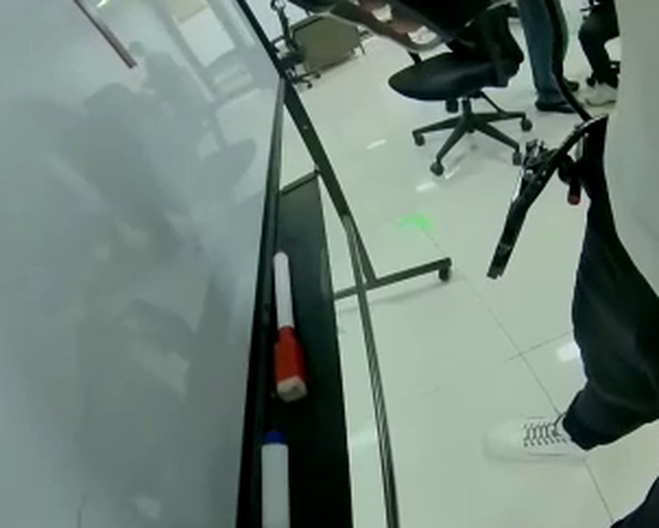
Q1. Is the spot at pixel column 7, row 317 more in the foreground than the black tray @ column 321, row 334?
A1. yes

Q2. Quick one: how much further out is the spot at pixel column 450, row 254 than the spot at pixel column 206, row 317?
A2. roughly 135.3 cm

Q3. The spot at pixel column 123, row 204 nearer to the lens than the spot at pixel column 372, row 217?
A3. yes

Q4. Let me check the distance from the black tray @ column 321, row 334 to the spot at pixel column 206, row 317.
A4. roughly 6.3 cm

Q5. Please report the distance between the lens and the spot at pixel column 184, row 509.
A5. roughly 8.1 cm

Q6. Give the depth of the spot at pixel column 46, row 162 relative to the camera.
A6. roughly 8.7 cm

